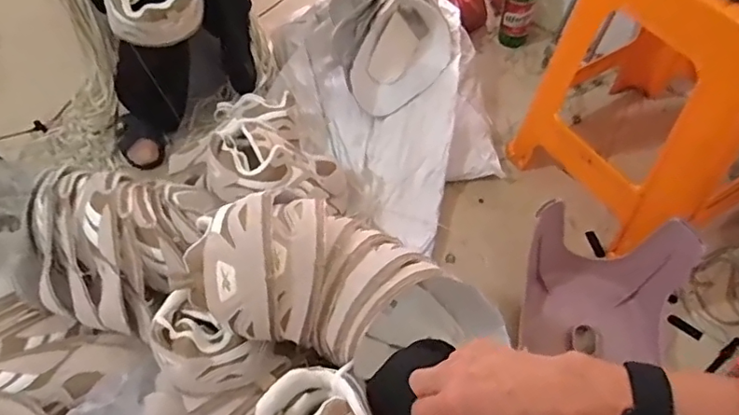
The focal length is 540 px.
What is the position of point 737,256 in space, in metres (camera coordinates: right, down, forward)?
(0.714, 0.096, 1.039)

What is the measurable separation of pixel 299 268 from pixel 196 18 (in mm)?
588

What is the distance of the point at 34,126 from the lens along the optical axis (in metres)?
1.262

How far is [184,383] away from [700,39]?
77.2cm

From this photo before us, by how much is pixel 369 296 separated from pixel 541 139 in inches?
24.68

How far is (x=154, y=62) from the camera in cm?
114.1

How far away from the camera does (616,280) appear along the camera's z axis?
0.944 m

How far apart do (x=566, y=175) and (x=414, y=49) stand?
0.418 m

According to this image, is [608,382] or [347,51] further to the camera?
[347,51]

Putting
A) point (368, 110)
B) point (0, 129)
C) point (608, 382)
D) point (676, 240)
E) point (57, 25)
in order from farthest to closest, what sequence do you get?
point (57, 25) → point (0, 129) → point (368, 110) → point (676, 240) → point (608, 382)

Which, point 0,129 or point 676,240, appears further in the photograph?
point 0,129

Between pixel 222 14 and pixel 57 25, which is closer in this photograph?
pixel 222 14

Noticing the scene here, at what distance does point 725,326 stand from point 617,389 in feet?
2.461

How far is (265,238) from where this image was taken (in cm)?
54.3

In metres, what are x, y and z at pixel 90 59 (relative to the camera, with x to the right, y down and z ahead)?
(-0.590, -0.315, 1.159)

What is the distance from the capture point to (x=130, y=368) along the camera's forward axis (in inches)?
29.44

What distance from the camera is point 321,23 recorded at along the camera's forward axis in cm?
123.7

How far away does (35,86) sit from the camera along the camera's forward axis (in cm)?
134.0

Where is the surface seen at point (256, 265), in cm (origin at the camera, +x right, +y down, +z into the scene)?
(-11.1, 5.7, 53.3)

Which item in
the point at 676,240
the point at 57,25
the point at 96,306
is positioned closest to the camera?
the point at 96,306

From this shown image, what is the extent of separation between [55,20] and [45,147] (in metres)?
0.454

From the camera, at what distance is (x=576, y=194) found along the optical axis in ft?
3.624

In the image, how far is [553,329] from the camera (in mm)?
1011
